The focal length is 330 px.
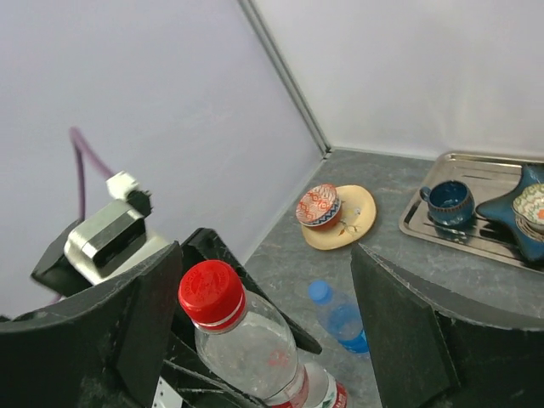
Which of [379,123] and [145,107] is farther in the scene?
[379,123]

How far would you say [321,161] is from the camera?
3.631ft

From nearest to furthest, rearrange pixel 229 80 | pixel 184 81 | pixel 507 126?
pixel 507 126 < pixel 184 81 < pixel 229 80

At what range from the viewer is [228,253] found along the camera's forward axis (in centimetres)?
26.5

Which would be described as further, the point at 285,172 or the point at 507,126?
the point at 285,172

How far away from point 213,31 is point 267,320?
0.791 m

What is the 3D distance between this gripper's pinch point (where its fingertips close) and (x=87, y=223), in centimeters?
13.1

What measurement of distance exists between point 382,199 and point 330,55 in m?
0.380

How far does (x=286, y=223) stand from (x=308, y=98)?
1.243 feet

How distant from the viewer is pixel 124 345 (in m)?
0.089

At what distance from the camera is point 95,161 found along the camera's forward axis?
686 mm

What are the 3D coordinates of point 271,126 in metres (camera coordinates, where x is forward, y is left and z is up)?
(0.977, -0.003, 0.231)

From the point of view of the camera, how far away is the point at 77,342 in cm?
6.8

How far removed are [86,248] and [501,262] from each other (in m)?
0.660

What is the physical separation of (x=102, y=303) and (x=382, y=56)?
0.790 metres

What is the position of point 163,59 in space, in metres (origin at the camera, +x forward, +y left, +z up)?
(0.746, 0.241, 0.327)

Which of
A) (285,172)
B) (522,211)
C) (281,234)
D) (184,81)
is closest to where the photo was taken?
(522,211)

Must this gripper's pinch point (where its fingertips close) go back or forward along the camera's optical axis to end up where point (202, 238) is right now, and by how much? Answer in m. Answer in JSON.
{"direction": "forward", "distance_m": 0.106}

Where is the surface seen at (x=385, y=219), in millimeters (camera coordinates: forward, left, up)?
(785, -272, -35)

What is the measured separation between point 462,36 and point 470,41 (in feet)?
0.051

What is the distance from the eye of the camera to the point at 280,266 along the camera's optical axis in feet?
2.807

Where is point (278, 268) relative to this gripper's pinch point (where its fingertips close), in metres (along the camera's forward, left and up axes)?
(0.706, -0.022, -0.142)

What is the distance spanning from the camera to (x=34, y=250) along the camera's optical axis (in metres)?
0.665

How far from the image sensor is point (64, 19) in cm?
61.7

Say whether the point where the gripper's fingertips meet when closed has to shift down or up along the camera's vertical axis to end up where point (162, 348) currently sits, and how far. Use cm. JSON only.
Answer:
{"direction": "down", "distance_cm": 3.2}

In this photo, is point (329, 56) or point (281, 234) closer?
point (329, 56)

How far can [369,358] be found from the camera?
1.974 ft
